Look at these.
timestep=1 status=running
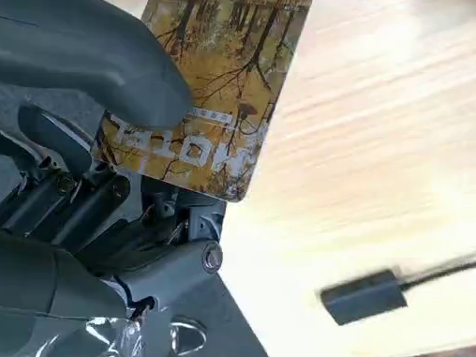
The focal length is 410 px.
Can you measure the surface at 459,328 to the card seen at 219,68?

49.4 centimetres

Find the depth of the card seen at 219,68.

12.3 centimetres

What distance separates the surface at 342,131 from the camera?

28.0 centimetres

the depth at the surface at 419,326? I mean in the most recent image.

48.3 centimetres

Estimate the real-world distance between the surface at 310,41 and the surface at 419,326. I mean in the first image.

38.2 centimetres

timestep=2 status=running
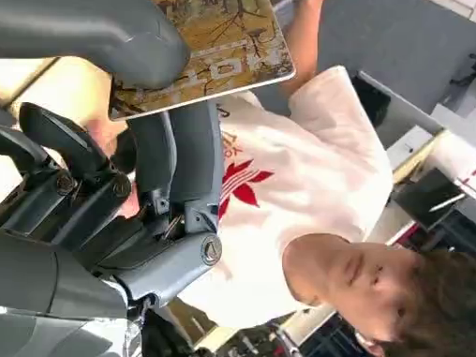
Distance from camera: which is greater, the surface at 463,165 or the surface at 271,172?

the surface at 463,165

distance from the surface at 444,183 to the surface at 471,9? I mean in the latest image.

228.4 centimetres

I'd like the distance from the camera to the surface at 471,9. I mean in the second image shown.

65.1 centimetres

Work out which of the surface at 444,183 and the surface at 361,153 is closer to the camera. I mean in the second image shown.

the surface at 361,153

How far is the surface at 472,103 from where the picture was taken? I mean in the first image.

27.9 centimetres

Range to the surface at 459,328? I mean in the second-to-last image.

49.6 centimetres

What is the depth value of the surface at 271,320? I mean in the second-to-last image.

44.7 centimetres

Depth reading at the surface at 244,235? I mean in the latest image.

69.0 centimetres

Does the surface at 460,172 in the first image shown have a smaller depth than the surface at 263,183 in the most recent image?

yes

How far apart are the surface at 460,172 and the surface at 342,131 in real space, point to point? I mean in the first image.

10.6 centimetres

